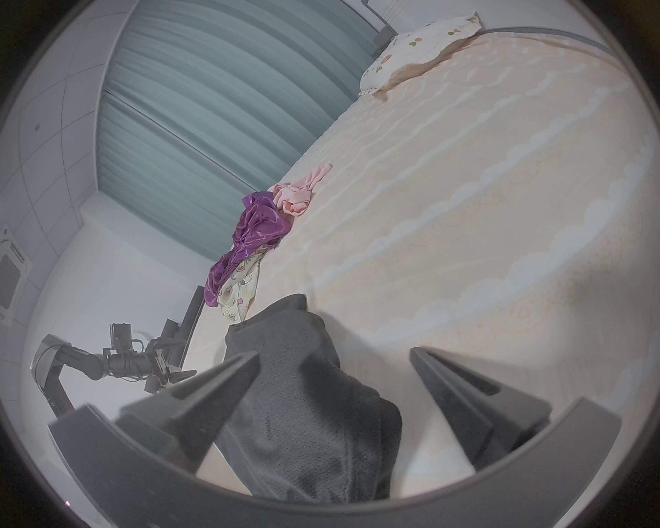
Relative to the camera, point (194, 161) sits at a depth of 136.0 cm.
The distance between the camera and point (264, 238) comes out to 37.9 cm.
The distance of point (264, 111) from point (194, 161) is about 90.4 cm.
The distance between the camera and point (325, 155) comes out to 51.6 cm.
